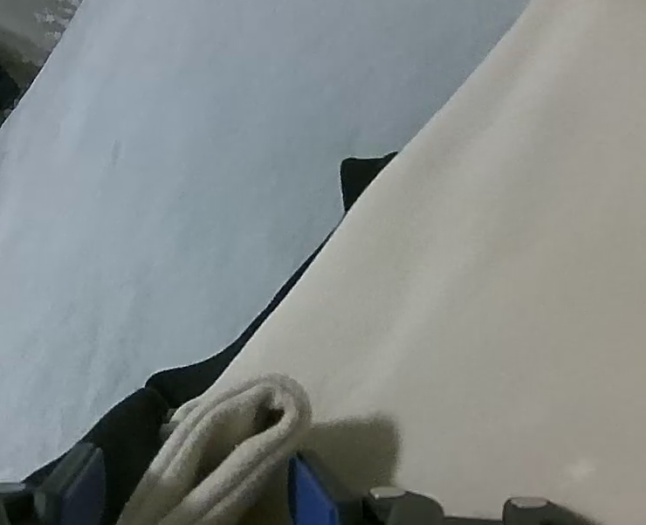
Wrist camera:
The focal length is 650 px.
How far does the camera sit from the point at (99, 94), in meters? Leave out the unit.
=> 0.831
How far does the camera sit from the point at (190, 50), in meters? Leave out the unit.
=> 0.557
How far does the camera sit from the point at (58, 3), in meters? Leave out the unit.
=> 2.215
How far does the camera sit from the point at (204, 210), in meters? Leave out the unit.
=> 0.408
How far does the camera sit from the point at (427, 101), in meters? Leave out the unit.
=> 0.264
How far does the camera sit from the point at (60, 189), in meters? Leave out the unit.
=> 0.828
